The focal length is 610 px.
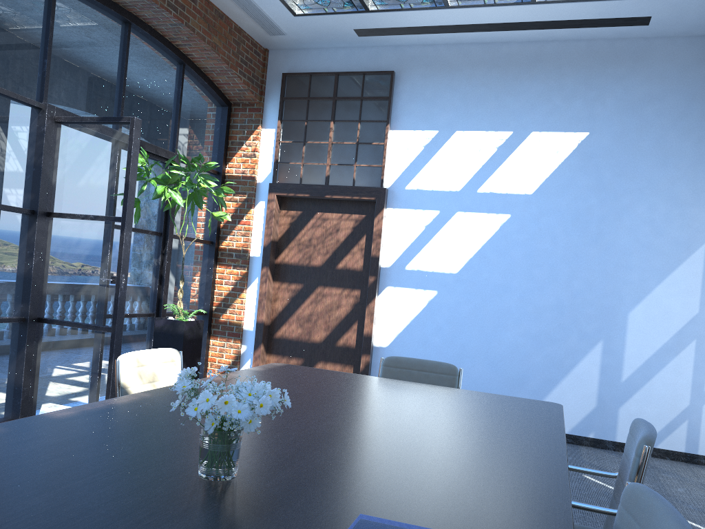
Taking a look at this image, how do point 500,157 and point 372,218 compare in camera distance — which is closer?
point 500,157

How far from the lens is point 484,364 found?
6.30m

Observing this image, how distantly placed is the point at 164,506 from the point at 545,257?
5.32m

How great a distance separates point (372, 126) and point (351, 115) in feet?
0.91

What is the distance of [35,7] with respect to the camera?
460 centimetres

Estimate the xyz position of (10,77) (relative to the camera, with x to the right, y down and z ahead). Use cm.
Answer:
(-250, -154, 446)

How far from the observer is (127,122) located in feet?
15.0

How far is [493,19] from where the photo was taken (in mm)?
5808

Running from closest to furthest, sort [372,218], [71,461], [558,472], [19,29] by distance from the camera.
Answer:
[71,461] < [558,472] < [19,29] < [372,218]

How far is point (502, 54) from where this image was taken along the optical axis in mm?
6305

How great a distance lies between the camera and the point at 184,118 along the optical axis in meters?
6.50

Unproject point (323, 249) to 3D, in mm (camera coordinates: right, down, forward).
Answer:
(-325, -454, 6947)

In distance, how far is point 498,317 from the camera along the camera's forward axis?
20.6 ft

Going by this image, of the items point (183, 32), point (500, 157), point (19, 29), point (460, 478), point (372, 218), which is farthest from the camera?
point (372, 218)

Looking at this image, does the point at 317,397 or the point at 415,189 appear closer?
the point at 317,397

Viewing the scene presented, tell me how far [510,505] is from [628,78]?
215 inches

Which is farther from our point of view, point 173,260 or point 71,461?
point 173,260

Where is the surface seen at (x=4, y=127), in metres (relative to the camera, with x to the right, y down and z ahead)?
(-2.54, -1.18, 4.45)

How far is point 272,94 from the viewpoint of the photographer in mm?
7125

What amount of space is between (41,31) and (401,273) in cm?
393

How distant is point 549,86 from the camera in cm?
616

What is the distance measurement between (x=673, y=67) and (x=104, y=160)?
5.21 m

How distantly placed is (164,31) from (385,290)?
337cm
